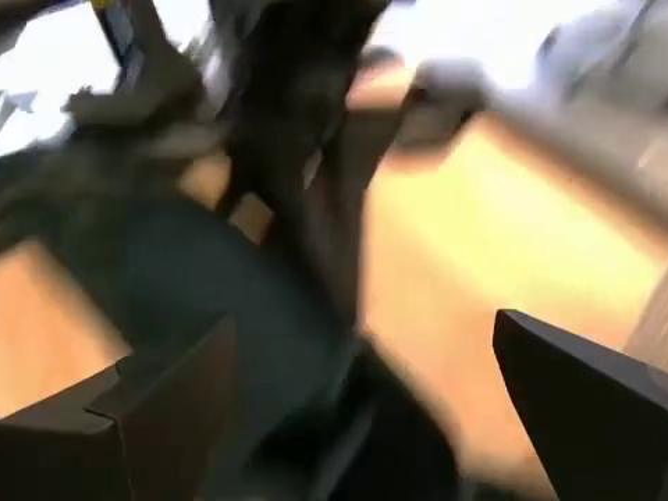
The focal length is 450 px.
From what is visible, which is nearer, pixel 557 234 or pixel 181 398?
pixel 181 398

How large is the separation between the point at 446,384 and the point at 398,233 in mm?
188

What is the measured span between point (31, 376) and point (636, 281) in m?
0.64

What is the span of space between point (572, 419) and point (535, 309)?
0.42 metres

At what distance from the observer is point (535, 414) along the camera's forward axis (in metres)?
0.09

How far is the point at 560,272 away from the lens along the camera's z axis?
0.49 m

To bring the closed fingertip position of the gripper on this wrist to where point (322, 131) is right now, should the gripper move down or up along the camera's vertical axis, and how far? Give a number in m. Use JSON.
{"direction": "up", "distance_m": 0.066}

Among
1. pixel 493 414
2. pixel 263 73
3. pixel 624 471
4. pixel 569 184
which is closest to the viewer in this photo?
pixel 624 471

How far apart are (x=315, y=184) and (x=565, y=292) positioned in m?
0.40

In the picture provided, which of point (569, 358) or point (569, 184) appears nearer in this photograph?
point (569, 358)

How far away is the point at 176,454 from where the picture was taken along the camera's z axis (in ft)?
0.24

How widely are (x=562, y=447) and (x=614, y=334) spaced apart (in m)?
0.43

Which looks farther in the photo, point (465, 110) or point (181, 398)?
point (465, 110)

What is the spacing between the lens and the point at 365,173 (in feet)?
0.60

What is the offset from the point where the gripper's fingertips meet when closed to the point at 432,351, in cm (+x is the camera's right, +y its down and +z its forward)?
(8.8, 8.0, 33.4)

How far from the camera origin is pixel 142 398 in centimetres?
6.3

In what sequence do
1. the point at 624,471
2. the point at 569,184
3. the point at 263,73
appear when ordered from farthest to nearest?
1. the point at 569,184
2. the point at 263,73
3. the point at 624,471

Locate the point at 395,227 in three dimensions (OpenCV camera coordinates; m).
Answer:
(0.074, -0.028, 0.544)

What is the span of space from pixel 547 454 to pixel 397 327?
37.7 centimetres

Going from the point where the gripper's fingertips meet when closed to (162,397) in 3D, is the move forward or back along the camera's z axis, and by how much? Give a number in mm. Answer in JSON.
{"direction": "back", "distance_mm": 41}

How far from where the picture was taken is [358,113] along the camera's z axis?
18.2 cm

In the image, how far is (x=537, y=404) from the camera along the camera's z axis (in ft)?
0.29

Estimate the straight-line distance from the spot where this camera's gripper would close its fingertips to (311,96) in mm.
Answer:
105

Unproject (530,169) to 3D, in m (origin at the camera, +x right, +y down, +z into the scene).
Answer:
(0.257, -0.106, 0.590)

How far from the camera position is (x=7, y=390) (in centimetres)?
44.5

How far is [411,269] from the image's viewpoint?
505 millimetres

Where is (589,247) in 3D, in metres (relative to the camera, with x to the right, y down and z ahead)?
(0.287, -0.004, 0.508)
